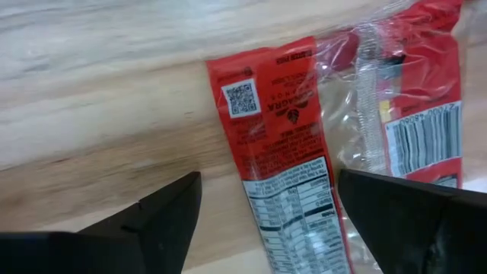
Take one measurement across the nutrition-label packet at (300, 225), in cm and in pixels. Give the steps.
Physical span: about 3.6 cm
Edges: (262, 237), (337, 214)
Span in the image = sqrt((337 - 262)^2 + (237 - 214)^2) = 78 px
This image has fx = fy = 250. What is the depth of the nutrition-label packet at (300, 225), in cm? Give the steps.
Distance from the camera = focal length * physical span / span in the image = 250 * 3.6 / 78 = 11.5 cm
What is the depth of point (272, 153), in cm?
10.3
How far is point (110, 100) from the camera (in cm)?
9.0
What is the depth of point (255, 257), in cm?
12.7
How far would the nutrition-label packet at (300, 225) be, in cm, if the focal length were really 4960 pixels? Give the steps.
Distance from the camera = focal length * physical span / span in the image = 4960 * 3.6 / 78 = 228.9 cm
